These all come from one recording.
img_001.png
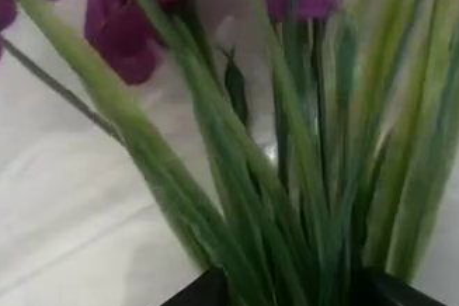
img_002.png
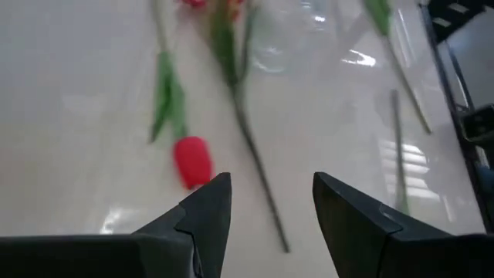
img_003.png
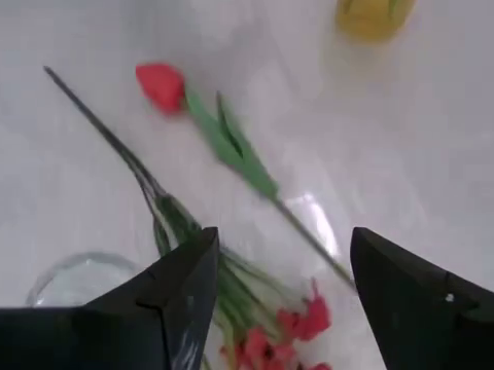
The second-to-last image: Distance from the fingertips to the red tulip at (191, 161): 4.8 inches.
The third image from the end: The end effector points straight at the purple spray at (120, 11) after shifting 1.7 inches to the left and 2.5 inches up.
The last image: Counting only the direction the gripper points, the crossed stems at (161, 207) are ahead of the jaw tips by 6.0 inches.
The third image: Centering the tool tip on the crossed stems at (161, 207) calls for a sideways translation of 3.4 inches to the left.
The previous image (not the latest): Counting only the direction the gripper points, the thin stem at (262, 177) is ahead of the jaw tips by 5.2 inches.
